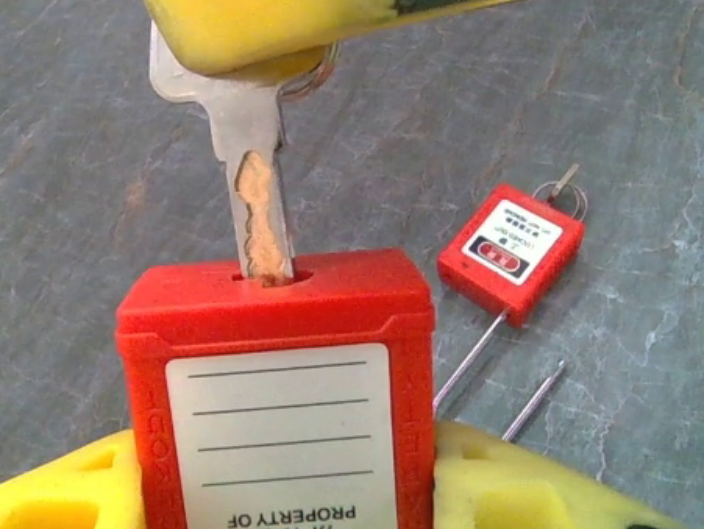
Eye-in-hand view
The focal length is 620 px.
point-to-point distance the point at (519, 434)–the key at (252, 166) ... 7.4 inches
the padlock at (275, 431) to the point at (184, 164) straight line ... 11.0 inches
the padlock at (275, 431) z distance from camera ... 2.8 inches
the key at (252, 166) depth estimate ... 3.0 inches
